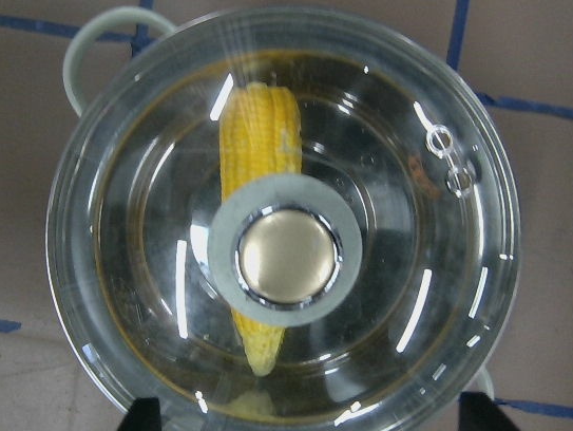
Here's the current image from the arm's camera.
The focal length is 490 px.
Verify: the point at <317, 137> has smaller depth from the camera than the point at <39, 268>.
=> yes
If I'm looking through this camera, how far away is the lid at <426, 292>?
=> 12.0 inches
